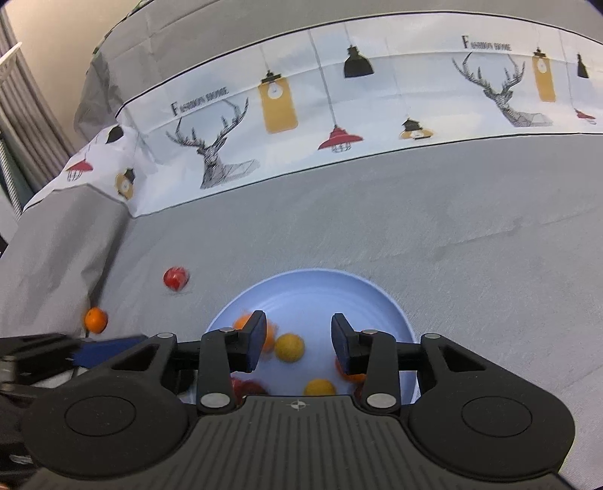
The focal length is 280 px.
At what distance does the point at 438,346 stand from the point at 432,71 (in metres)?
0.558

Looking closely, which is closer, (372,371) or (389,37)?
(372,371)

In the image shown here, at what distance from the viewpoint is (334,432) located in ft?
0.158

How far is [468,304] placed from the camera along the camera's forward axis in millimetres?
227

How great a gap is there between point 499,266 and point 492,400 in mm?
250

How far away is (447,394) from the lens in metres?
0.055

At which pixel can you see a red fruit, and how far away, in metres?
[175, 278], 0.344 metres

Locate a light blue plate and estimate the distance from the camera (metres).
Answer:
[312,277], 0.282 metres

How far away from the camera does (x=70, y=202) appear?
38.0cm

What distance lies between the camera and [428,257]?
27.7cm

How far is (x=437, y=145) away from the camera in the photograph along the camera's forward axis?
400mm

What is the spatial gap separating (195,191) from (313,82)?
1.025ft

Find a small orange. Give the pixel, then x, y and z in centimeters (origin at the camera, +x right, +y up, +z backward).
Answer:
(95, 320), at (-30.3, -10.0, -33.3)

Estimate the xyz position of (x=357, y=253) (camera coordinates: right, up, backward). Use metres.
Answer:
(0.065, -0.001, -0.310)

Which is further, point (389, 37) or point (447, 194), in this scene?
point (389, 37)

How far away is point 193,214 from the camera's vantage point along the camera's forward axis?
0.467m

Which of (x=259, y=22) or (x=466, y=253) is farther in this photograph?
(x=259, y=22)

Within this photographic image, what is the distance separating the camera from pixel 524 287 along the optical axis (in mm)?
212

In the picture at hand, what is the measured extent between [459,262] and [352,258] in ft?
0.391

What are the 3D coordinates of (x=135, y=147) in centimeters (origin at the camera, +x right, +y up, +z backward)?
(-37.5, 24.1, -53.8)
